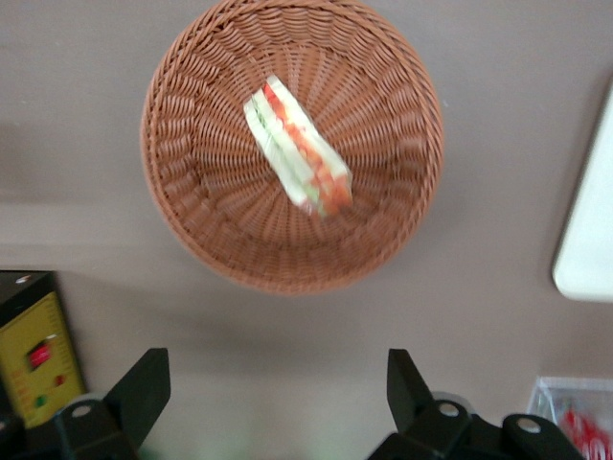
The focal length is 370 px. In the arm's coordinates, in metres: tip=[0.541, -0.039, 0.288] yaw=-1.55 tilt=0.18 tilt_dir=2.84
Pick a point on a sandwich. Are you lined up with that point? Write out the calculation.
Sandwich: at (296, 158)
Where the gripper would land: (310, 199)
Gap right in the picture ≈ -0.006 m
Gap up in the picture ≈ 0.061 m
Picture right, in the arm's axes = (cos(yaw), sin(yaw)) = (cos(-1.55), sin(-1.55)) = (0.021, -1.000)
Picture up, in the arm's axes = (-sin(yaw), cos(yaw)) = (1.000, 0.021)
Move = gap right × picture right + gap up × picture up = -0.006 × (0.021, -1.000) + 0.061 × (1.000, 0.021) = (0.061, 0.007) m
Goal = tip + move = (0.541, -0.039) + (0.061, 0.007) = (0.602, -0.032) m
Length of the move = √(0.061² + 0.007²) = 0.061 m
Lined up (within 0.02 m)? 0.061 ≥ 0.02, so no
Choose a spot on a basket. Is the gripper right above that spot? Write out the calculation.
Basket: at (191, 220)
Where the gripper would land: (310, 199)
Gap right in the picture ≈ -0.127 m
Gap up in the picture ≈ -0.014 m
Picture right, in the arm's axes = (cos(yaw), sin(yaw)) = (cos(-1.55), sin(-1.55)) = (0.021, -1.000)
Picture up, in the arm's axes = (-sin(yaw), cos(yaw)) = (1.000, 0.021)
Move = gap right × picture right + gap up × picture up = -0.127 × (0.021, -1.000) + (-0.014) × (1.000, 0.021) = (-0.017, 0.127) m
Goal = tip + move = (0.541, -0.039) + (-0.017, 0.127) = (0.524, 0.088) m
Length of the move = √((-0.017)² + 0.127²) = 0.128 m
Lined up (within 0.02 m)? 0.128 ≥ 0.02, so no
